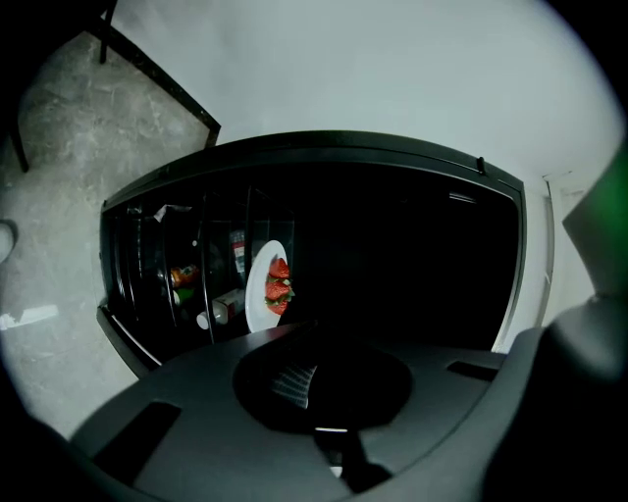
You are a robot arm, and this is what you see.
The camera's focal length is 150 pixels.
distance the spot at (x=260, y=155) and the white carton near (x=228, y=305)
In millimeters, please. 367
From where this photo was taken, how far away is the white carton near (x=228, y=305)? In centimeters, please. 34.3
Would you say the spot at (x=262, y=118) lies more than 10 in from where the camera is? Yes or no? yes
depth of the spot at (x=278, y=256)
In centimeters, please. 24.6
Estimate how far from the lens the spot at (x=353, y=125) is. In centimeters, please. 50.4
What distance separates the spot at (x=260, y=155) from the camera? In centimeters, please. 12.4
